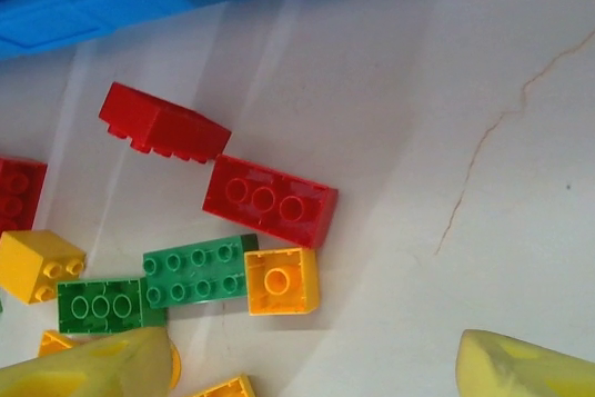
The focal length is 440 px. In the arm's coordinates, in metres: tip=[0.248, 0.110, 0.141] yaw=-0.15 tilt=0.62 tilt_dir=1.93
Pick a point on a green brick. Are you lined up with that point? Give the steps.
Green brick: at (201, 271)
Where the gripper would land if it went straight down: (400, 278)
Offset right in the picture ≈ -0.103 m
Offset up in the picture ≈ 0.001 m
Picture right, in the arm's axes = (cos(yaw), sin(yaw)) = (cos(-0.15), sin(-0.15)) = (0.989, -0.149)
Picture up, in the arm's axes = (-sin(yaw), cos(yaw)) = (0.149, 0.989)
Move = offset right · picture right + offset up · picture up = -0.103 · (0.989, -0.149) + 0.001 · (0.149, 0.989) = (-0.102, 0.016) m
Goal = tip + move = (0.248, 0.110) + (-0.102, 0.016) = (0.146, 0.126) m
Length of the move = √((-0.102)² + 0.016²) = 0.103 m
Lined up (within 0.02 m)? 0.103 ≥ 0.02, so no
